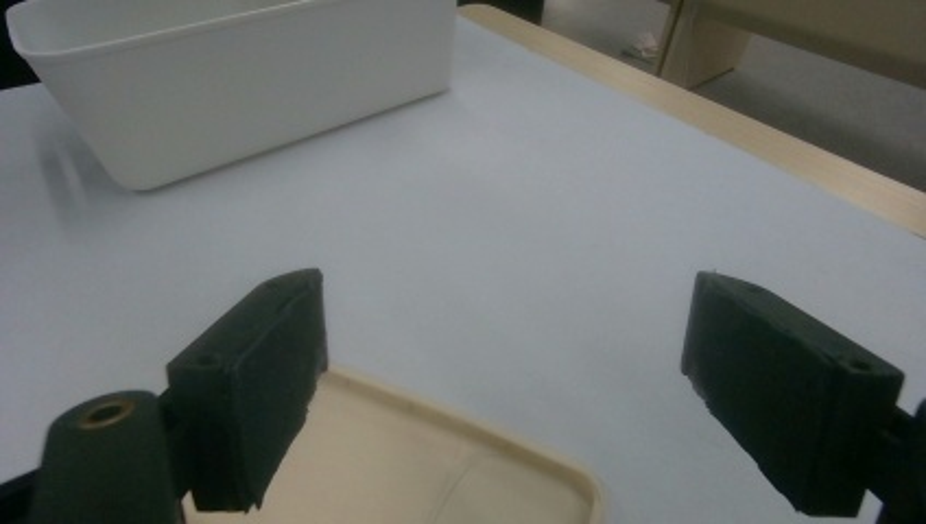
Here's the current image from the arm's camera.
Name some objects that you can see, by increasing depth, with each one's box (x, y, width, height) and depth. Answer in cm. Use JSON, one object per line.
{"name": "beige plastic tray", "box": [186, 369, 417, 155], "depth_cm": 19.4}
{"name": "white plastic bin", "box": [7, 0, 449, 190], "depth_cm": 27.3}

